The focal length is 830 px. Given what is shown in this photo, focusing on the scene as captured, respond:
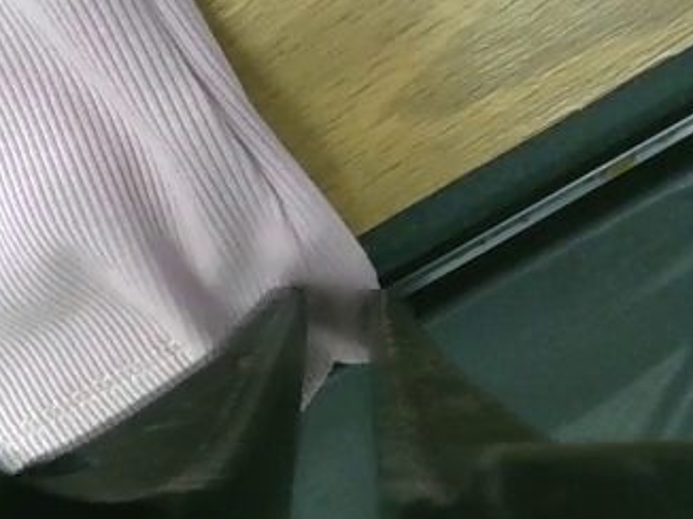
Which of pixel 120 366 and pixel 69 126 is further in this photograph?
pixel 120 366

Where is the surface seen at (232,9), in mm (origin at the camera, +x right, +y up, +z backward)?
(-18, 40, -131)

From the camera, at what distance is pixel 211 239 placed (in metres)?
0.146

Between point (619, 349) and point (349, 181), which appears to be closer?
point (349, 181)

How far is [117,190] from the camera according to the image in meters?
0.141

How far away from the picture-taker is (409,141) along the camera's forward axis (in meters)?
0.143

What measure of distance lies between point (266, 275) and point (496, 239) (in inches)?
1.73

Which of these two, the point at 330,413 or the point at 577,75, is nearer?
the point at 577,75

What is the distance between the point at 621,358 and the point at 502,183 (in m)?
0.047

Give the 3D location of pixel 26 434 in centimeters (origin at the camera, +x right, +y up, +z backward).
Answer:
(-6.2, -3.4, -16.4)

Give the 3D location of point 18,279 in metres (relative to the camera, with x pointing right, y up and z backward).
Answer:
(-0.057, -0.003, -0.146)

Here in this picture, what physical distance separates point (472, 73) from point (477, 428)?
73mm

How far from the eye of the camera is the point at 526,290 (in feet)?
0.527

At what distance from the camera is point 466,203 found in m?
0.153

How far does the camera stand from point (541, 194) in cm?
15.5

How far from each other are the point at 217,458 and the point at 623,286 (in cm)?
10.8

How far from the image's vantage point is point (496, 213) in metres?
0.155

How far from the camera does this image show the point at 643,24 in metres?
0.137

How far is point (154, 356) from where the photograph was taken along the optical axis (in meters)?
0.159

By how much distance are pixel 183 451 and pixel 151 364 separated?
84 mm

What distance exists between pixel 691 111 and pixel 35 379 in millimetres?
132
